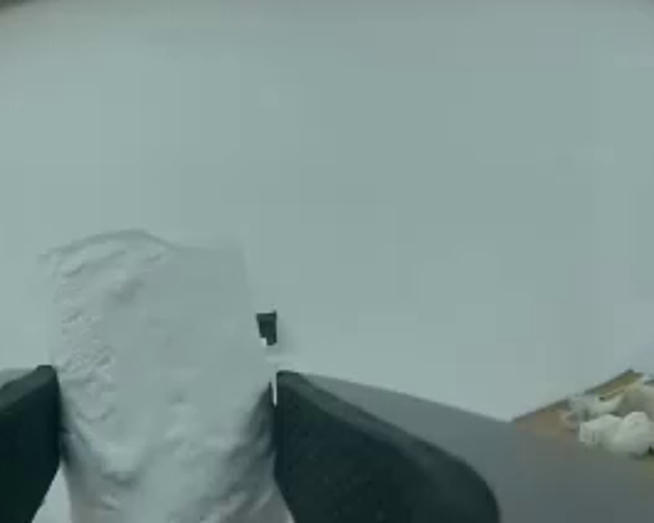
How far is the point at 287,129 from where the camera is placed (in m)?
1.163

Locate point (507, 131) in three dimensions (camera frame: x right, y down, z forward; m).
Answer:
(0.661, -0.425, 1.325)

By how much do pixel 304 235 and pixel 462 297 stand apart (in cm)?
54.1

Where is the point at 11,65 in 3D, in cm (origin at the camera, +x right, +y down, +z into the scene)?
(-119.3, -75.9, 96.0)

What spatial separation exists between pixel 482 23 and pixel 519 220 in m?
0.763

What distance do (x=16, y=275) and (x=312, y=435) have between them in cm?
134.4

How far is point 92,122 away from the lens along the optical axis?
1035mm

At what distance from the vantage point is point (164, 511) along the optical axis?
8.3cm

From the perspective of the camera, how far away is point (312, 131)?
3.866 ft

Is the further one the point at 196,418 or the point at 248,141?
the point at 248,141

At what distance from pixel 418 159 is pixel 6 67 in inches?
63.34

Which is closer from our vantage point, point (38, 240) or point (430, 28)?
point (38, 240)

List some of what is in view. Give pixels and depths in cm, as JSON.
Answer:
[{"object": "roll", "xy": [161, 445], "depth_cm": 8.4}]

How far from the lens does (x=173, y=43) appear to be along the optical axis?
1.102 m

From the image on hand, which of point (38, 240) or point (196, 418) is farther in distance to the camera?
point (38, 240)

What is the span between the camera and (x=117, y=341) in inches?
3.25

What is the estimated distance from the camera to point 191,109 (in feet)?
3.619

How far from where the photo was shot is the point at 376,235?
1.205m
